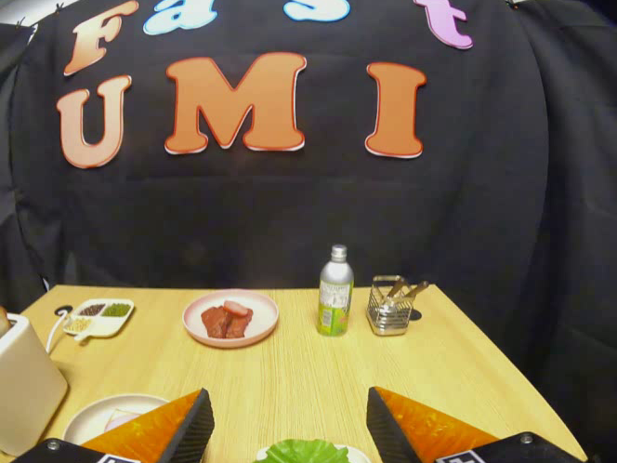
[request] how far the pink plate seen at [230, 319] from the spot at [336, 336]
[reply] 218 mm.
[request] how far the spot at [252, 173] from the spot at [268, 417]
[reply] 637 mm.
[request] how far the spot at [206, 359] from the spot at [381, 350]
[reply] 325 mm.
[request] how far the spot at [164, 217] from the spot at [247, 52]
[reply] 572 mm.
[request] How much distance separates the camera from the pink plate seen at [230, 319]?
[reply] 574 mm.
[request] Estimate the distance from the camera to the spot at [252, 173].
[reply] 767 mm.
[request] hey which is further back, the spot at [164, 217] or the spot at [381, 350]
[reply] The spot at [164, 217].
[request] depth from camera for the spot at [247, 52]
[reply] 657 mm.
